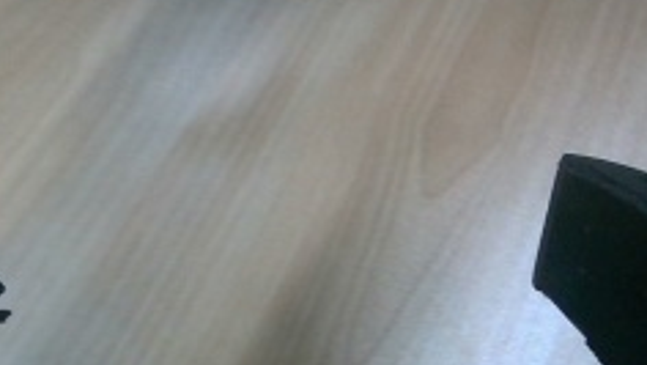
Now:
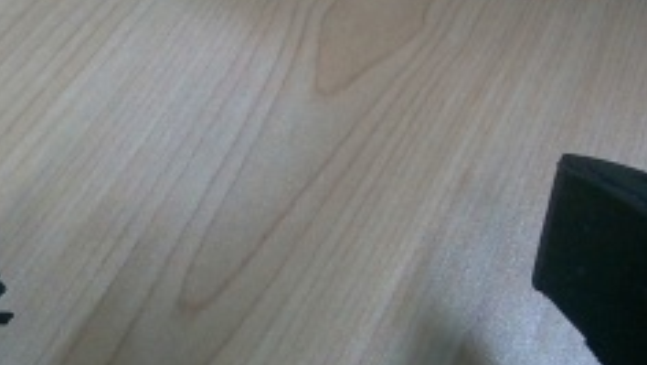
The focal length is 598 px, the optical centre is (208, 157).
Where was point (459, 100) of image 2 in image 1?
[530, 198]
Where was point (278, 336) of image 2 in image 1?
out of view
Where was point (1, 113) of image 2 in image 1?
[190, 214]
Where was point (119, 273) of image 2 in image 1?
[300, 340]
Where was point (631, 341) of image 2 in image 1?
on the gripper
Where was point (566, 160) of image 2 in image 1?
on the gripper
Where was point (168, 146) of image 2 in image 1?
[321, 240]
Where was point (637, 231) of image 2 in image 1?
on the gripper
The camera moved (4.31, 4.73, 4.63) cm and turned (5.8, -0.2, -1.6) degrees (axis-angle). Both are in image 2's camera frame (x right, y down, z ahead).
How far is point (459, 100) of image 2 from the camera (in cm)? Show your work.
Same point in image 1: (530, 198)
Lens distortion: small
Without the rotation = (530, 198) rotated by (-5.8, 0.2, 1.6) degrees = (535, 269)
Disparity in y = 269 - 100 = 169 px
Pixels from centre = 269 - 157 = 112 px
Depth = (focal length * move down - pixels from centre * move ahead) / disparity = (598 * 4.73 - 112 * 4.63) / 169 = (2828.54 - 518.56) / 169 = 2309.98 / 169 = 13.7 cm
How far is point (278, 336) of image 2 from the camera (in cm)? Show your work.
Same point in image 1: out of view, so can't triangulate
Depth by eye ≈ 11.1 cm
